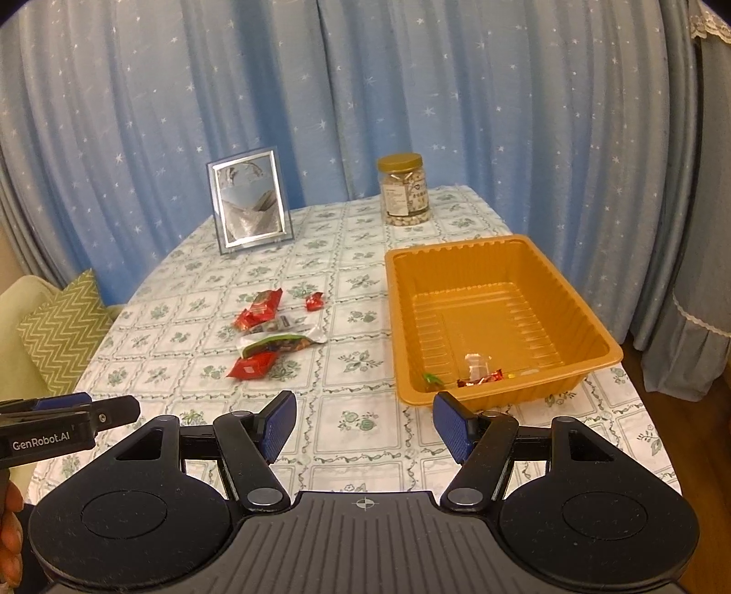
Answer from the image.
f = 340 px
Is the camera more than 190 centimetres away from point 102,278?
No
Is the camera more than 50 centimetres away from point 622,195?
Yes
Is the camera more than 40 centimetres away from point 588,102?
Yes
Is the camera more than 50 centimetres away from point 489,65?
Yes
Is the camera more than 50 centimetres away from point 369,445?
No
